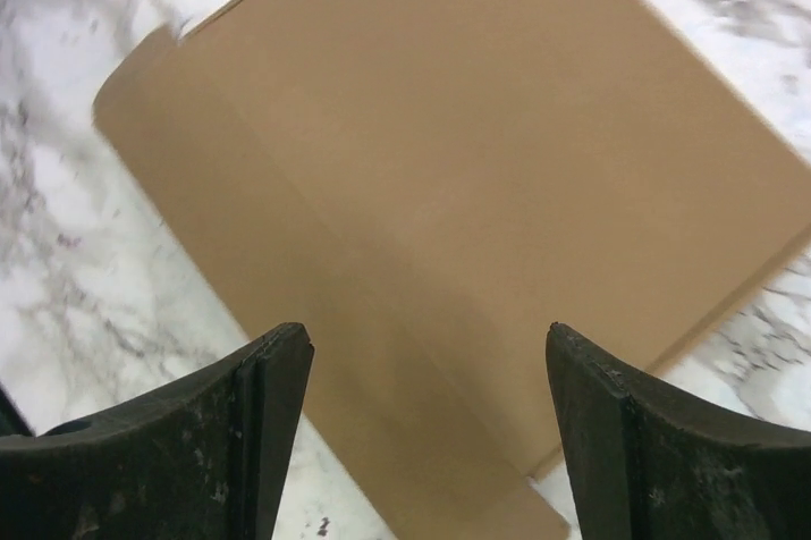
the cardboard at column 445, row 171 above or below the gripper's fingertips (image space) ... above
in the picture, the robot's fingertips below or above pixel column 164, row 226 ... below
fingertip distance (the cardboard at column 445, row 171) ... 3.6 in
